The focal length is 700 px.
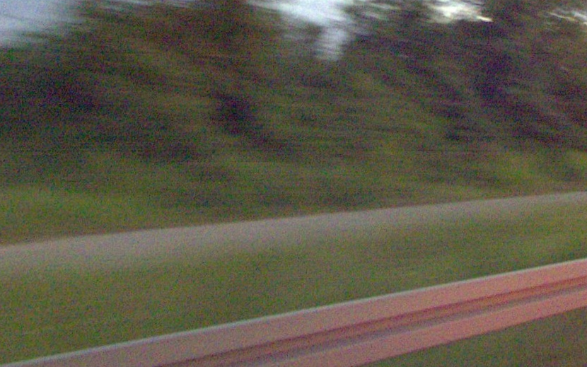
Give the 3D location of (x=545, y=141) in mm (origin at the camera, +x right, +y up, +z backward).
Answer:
(7032, 1102, -18877)

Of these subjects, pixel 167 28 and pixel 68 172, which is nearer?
pixel 68 172

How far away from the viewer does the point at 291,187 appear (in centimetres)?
1246

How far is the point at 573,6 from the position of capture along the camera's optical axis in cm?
2089

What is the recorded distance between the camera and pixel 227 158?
12.7m

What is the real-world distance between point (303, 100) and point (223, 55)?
227 centimetres

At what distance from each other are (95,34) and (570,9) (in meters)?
14.4

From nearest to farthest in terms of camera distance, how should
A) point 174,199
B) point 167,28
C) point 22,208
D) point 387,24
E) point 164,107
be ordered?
point 22,208 < point 174,199 < point 164,107 < point 167,28 < point 387,24

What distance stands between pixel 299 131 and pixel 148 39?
342cm

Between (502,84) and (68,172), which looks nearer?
(68,172)

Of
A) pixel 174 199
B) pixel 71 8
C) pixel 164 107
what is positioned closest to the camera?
pixel 174 199

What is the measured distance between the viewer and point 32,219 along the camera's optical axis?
1031cm

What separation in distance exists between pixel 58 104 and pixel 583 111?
1449cm

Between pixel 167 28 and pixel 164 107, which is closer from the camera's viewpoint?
pixel 164 107

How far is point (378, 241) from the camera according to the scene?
311 inches

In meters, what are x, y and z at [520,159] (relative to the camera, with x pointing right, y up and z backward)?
(5.50, 0.55, -16.54)

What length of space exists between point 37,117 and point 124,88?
2909mm

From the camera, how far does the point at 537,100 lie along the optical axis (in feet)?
63.5

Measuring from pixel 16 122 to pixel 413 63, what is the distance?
974 centimetres

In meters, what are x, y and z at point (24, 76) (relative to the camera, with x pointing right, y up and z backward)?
(-5.65, 2.22, -15.64)

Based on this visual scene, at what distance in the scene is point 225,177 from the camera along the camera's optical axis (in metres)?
12.2

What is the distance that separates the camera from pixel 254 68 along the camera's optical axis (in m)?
15.6

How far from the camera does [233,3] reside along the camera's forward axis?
1566 cm
